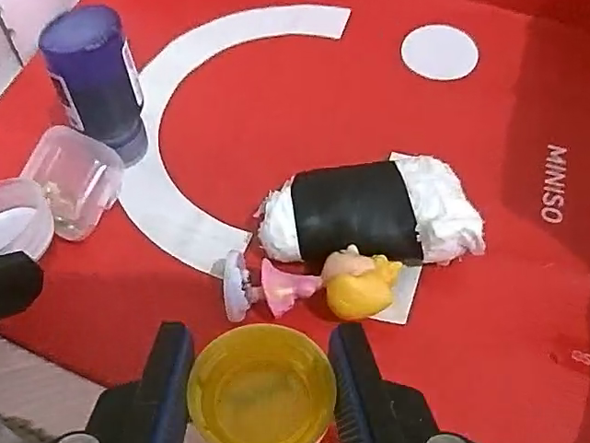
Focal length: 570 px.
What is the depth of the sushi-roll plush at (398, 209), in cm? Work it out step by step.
Actual span ≈ 6.2 cm
Edges: (261, 209), (475, 209)
Span in pixels = 475 − 261 = 214 px
Distance from the camera = focal length × actual span ÷ span in pixels = 570 × 6.2 ÷ 214 = 16.5 cm
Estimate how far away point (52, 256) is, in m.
0.184
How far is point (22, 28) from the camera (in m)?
0.242
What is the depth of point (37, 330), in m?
0.167
